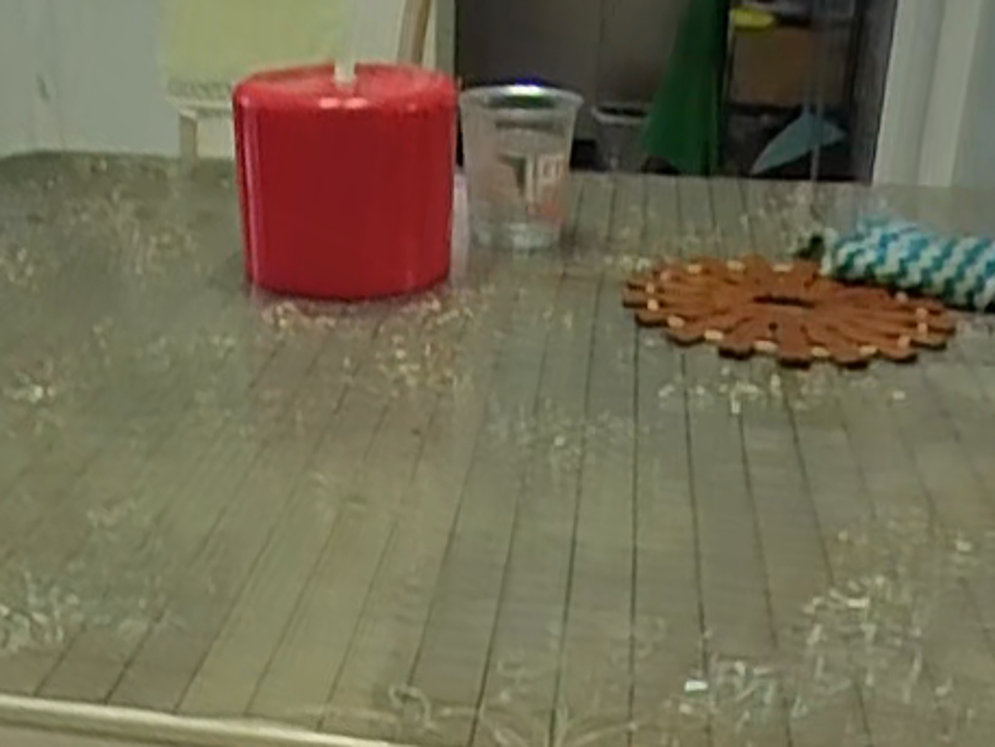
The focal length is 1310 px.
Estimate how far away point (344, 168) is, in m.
0.810
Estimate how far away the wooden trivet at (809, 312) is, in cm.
82.9
